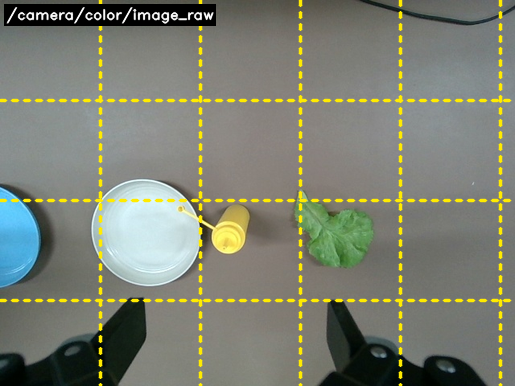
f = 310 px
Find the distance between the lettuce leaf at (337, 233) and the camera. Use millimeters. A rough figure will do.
563mm.
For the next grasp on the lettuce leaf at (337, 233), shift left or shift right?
Right.
